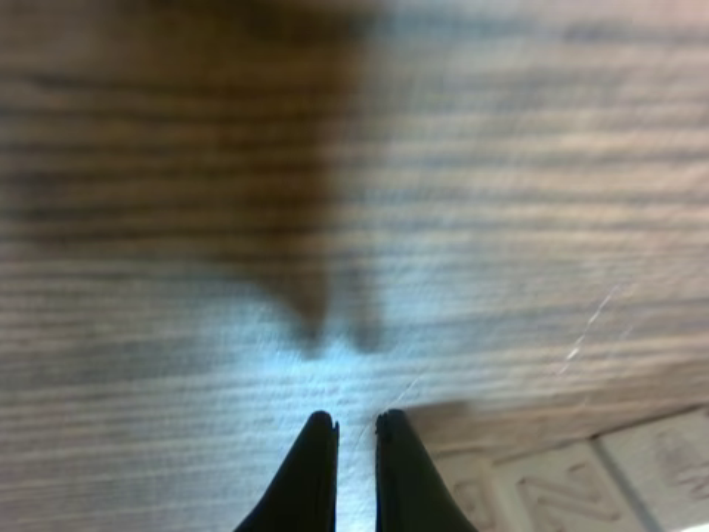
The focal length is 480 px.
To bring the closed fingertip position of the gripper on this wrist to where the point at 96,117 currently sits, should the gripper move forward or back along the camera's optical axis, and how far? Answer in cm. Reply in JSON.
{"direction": "back", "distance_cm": 1.8}

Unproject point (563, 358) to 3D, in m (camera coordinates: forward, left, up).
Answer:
(0.115, -0.050, -0.022)

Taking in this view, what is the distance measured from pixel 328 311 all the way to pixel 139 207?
0.136ft

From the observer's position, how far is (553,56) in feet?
0.263

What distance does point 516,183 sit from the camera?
0.298 feet

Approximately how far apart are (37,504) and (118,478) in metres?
0.023

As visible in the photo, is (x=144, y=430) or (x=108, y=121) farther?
(x=144, y=430)

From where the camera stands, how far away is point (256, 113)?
7.9cm

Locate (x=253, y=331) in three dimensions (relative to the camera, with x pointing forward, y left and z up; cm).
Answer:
(10.1, 2.1, -1.4)

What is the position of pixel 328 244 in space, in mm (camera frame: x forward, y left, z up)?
(93, 5, 4)

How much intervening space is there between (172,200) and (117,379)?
45mm

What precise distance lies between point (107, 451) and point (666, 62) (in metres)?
0.141

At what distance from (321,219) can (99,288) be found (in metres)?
0.045

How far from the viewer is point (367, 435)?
12.0 centimetres

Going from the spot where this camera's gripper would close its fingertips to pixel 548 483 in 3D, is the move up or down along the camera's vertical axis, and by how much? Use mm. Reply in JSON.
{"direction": "down", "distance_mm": 22}

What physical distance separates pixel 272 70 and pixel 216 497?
10.7cm

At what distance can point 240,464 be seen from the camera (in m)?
0.120

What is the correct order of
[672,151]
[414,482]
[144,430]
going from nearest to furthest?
1. [414,482]
2. [672,151]
3. [144,430]

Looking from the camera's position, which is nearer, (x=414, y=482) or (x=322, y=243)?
(x=414, y=482)

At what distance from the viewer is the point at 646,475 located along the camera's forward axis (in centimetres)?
11.9

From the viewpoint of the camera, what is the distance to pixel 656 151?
0.298 ft

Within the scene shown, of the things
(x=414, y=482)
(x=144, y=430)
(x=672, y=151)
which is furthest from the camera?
(x=144, y=430)

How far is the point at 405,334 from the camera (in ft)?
0.347

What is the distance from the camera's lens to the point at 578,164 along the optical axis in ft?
0.297

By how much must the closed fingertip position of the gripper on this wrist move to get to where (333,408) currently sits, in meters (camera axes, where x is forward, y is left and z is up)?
(0.019, 0.003, 0.000)

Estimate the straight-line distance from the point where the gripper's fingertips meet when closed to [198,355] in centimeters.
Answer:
3.6

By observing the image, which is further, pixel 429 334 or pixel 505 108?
pixel 429 334
